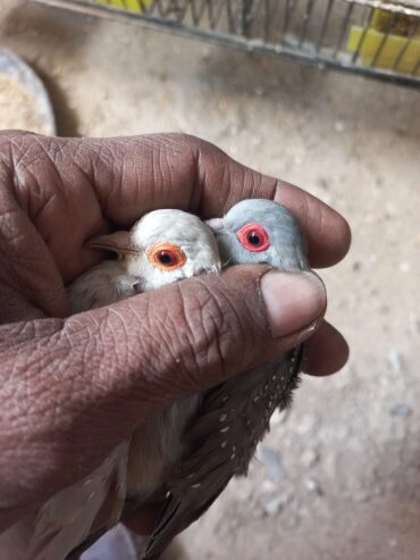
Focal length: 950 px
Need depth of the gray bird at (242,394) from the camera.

I'd estimate 26.7 cm.

